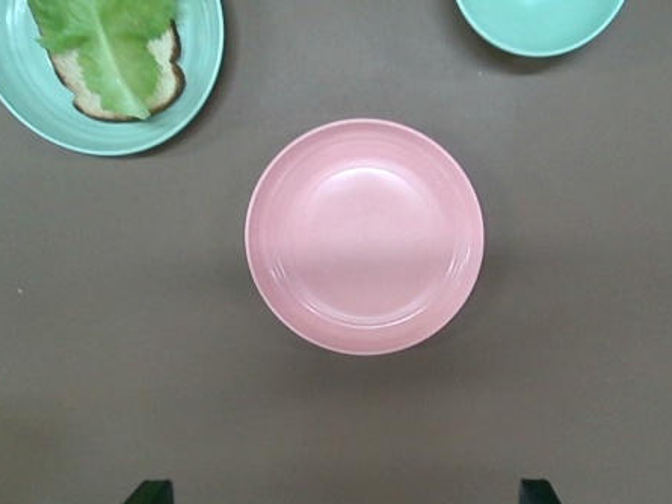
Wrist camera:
Query: Estimate the camera's range to the pink plate located at 367,237. I need it in meters.
Result: 0.508
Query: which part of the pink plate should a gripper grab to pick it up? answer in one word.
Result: rim
Query: Which of the surface at 304,335 or the surface at 524,501 is the shorter distance from the camera?
Result: surface at 524,501
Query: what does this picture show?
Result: a pink plate sits in the middle of a grayish-brown surface, with a slice of bread topped with lettuce on a mint green plate at the top left and part of another mint green dish at the top right.
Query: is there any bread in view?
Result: yes, there's a slice of bread in view.
Query: Range to the surface at 585,385? I need it in meters.
Result: 0.513
